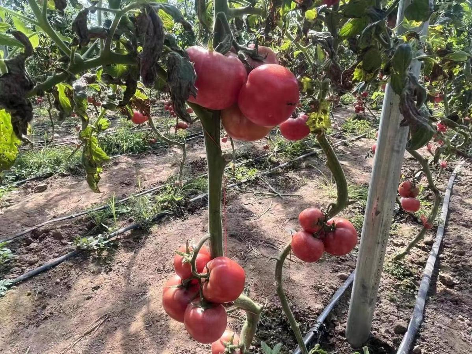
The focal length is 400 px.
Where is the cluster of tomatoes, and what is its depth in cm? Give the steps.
Location: (244, 91)
Endpoints: (187, 51), (292, 113)
Size in the image = sqrt((292 - 187)^2 + (113 - 51)^2) = 122 px
Actual size: about 14.6 cm
Distance = focal length * actual size / size in the image = 400 * 14.6 / 122 = 47.9 cm
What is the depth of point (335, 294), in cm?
131.4
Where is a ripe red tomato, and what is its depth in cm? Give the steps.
Location: (269, 95)
Endpoints: (252, 121), (286, 68)
Size in the image = sqrt((286 - 252)^2 + (121 - 68)^2) = 63 px
Actual size: about 7.5 cm
Distance = focal length * actual size / size in the image = 400 * 7.5 / 63 = 47.6 cm
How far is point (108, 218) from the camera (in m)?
1.892
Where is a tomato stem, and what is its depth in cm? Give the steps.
Location: (433, 210)
Endpoints: (404, 256), (427, 160)
Size in the image = sqrt((427 - 404)^2 + (256 - 160)^2) = 99 px
Actual size: about 30.9 cm
Distance = focal length * actual size / size in the image = 400 * 30.9 / 99 = 124.8 cm
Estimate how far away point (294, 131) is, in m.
0.739
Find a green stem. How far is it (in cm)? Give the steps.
Location: (214, 176)
Endpoints: (211, 111), (218, 256)
Size in the image = sqrt((218 - 211)^2 + (256 - 111)^2) = 145 px
Actual size: about 19.9 cm
Distance = focal length * actual size / size in the image = 400 * 19.9 / 145 = 54.9 cm
